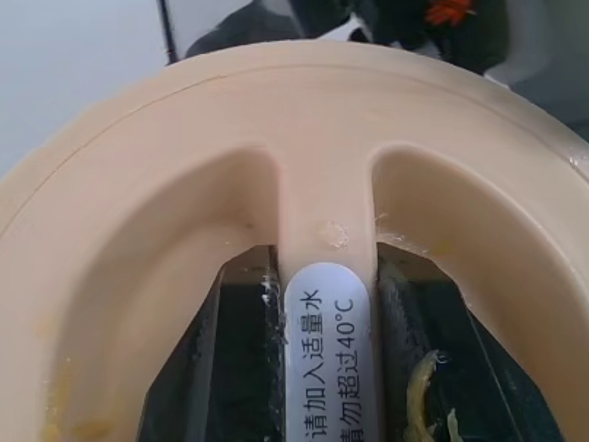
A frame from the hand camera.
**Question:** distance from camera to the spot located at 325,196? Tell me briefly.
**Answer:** 0.097 m from the camera.

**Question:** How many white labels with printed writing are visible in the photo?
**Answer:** There is one white label with printed writing.

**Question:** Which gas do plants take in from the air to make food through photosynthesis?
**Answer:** Plants take in carbon dioxide.

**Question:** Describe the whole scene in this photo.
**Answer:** A peach-coloured rounded plastic object with two recesses fills most of the view, with a central bar running between them. Dark gripper fingers sit on either side of the bar, which carries a white label with Chinese text. Behind it are a pale surface and some dark shapes, with a small patch of orange-red near the top.

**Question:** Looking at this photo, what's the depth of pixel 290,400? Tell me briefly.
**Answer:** Roughly 0.076 m from the viewpoint.

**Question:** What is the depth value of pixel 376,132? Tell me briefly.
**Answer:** Approximately 0.107 m.

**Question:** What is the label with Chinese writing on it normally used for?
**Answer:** It is used to give instructions, here about adding a suitable amount of water and not going over 40°C.

